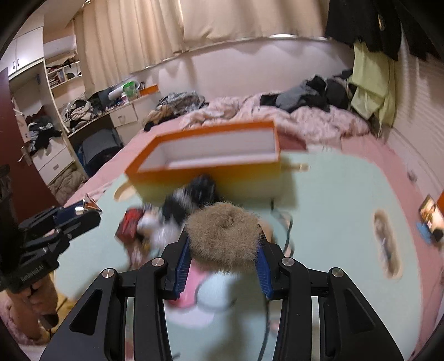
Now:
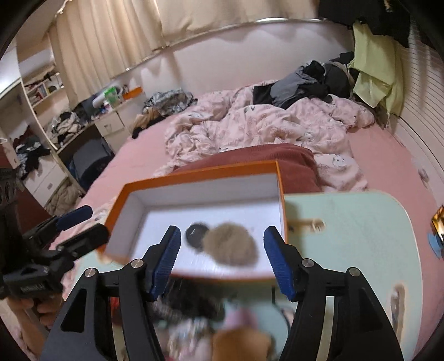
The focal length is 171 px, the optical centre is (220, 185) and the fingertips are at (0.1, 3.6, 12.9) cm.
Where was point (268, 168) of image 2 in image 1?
[266, 127]
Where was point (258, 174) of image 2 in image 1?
[258, 130]
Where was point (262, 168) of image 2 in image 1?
[260, 126]
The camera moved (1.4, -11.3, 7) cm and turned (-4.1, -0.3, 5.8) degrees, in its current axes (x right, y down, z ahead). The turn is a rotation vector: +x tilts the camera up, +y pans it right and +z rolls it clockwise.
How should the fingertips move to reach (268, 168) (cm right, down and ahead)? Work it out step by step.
In image 1: (266, 127)
Lens distortion: too large to triangulate
Depth by eye: about 19.4 cm
Right of the camera: about 5.6 cm
Down from the camera: about -2.0 cm
Offset = (right, down, depth) - fingertips = (5.6, -2.0, 19.4) - (0.1, 3.6, 12.9) = (5.5, -5.6, 6.5) cm
Between the fingers? no
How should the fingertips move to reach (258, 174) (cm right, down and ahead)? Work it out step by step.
In image 1: (258, 130)
Lens distortion: too large to triangulate
Depth by eye: about 20.2 cm
Right of the camera = (x - centre x) * depth / focal length = (258 - 220) * 20.2 / 171 = 4.5 cm
Down from the camera = (y - centre y) * depth / focal length = (174 - 185) * 20.2 / 171 = -1.3 cm
Offset = (right, down, depth) - fingertips = (4.5, -1.3, 20.2) - (0.1, 3.6, 12.9) = (4.4, -4.9, 7.3) cm
Between the fingers? no
